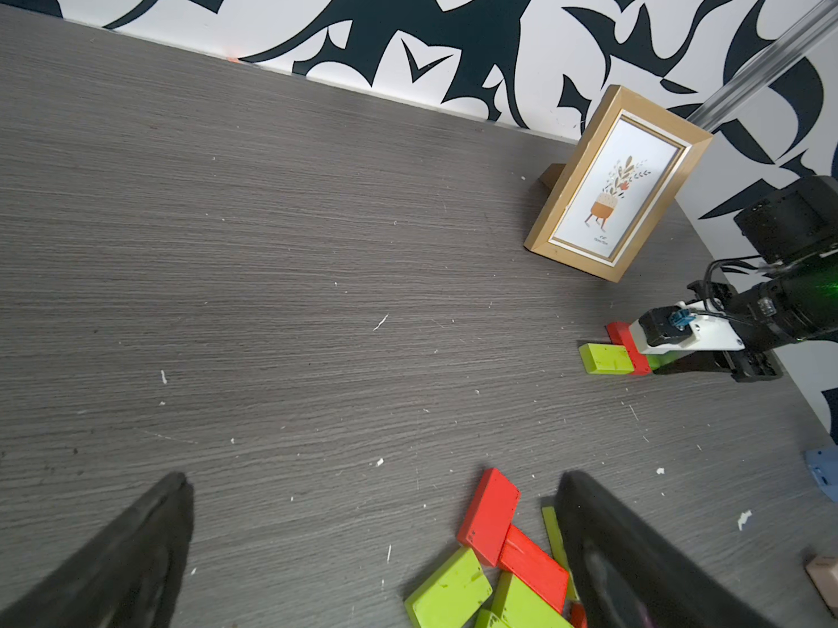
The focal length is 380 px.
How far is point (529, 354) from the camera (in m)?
0.415
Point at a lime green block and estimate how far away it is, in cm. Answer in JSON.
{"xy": [455, 590], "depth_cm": 26.8}
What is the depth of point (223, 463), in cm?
26.8
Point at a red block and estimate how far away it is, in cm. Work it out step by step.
Location: (489, 517)
Edge pixels: (469, 507), (510, 524)
Span in the image = √((510 − 469)² + (524 − 507)²) = 44 px
Actual span ≈ 3.5 cm
Distance = focal length × actual span / span in the image = 380 × 3.5 / 44 = 30.2 cm
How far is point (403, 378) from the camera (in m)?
0.349
